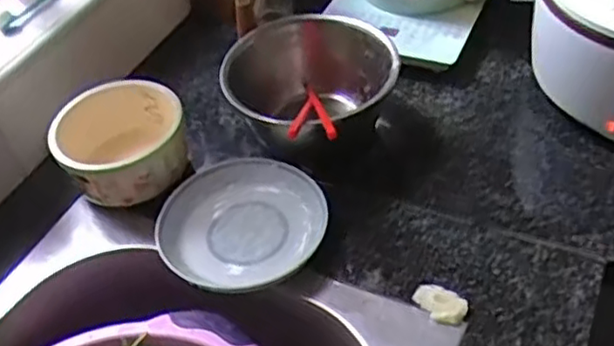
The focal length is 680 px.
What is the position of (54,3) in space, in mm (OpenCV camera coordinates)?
(-290, -194, 781)

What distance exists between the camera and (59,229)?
67.0 cm

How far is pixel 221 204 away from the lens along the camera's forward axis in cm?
65.7

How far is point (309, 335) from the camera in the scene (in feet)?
2.071

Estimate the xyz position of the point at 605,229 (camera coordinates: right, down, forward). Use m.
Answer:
(0.268, 0.050, 0.612)

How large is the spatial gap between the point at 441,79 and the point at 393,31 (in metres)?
0.078

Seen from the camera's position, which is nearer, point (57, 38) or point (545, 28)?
point (545, 28)

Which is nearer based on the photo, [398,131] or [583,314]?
[583,314]

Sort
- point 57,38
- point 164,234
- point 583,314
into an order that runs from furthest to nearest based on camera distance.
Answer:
point 57,38, point 164,234, point 583,314

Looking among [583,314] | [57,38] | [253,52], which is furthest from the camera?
[57,38]

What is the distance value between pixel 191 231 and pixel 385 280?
185 mm

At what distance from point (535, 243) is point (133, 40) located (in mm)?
559

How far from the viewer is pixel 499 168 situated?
67.9 centimetres

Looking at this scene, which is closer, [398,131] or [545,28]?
[545,28]

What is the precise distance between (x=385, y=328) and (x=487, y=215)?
164 mm

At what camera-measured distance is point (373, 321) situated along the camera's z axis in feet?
1.824

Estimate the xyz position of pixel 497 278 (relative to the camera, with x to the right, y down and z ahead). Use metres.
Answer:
(0.165, 0.091, 0.589)

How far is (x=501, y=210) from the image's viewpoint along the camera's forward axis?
0.642 metres

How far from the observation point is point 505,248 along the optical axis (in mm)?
608

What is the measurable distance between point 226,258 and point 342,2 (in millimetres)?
400

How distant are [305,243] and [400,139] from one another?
0.179 metres

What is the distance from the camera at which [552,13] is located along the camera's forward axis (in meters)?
0.620

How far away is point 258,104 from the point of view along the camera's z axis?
722 mm
